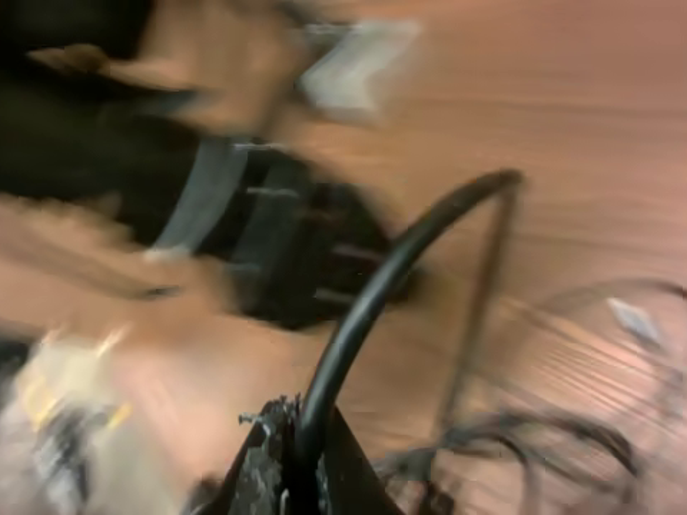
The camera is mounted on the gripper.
The distance between the lens and the point at (324, 411) is 0.079 metres.
Looking at the point at (673, 464) and the point at (424, 179), the camera sits closer to the point at (673, 464).
Of the point at (487, 335) and the point at (96, 145), the lower depth value goes to the point at (96, 145).
The point at (62, 195) appears at a camera distance of 0.162 metres.
The Euclidean distance from the point at (424, 179) to the point at (62, 195) measures 0.456 metres.
The point at (470, 429) appears at a camera distance of 0.442 metres.
